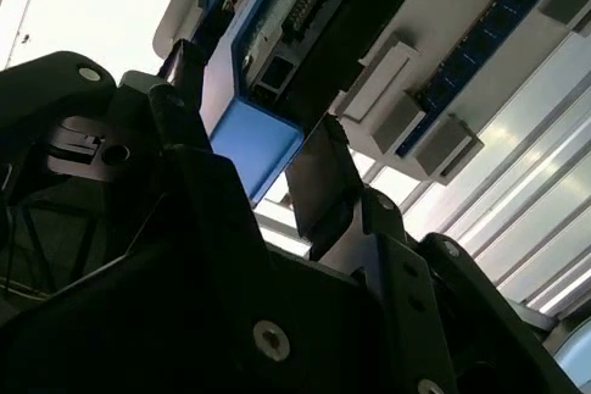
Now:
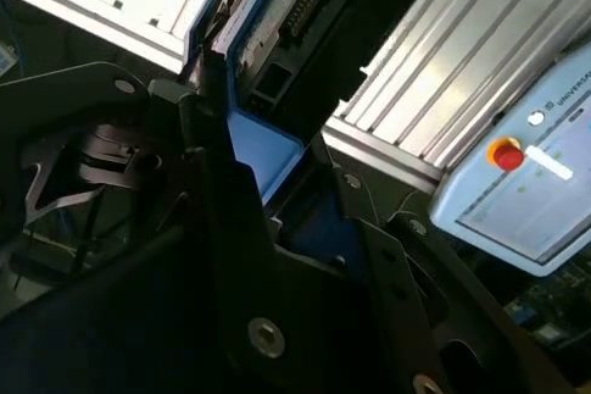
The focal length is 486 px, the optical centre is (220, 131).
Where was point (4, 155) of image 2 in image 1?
on the gripper
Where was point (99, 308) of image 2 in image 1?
on the gripper
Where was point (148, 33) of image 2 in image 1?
hidden
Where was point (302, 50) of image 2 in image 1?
moved
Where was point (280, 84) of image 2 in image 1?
moved
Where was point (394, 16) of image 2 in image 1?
on the gripper
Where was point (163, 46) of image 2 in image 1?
hidden
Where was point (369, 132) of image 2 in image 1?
hidden
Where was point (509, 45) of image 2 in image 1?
out of view
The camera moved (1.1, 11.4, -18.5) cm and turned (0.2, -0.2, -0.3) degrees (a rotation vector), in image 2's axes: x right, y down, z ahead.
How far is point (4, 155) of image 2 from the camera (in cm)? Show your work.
In image 1: it moves with the camera, so can't triangulate
Depth by eye ≈ 7.5 cm
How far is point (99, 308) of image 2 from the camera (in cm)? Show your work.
In image 1: it moves with the camera, so can't triangulate
Depth by eye ≈ 6.5 cm
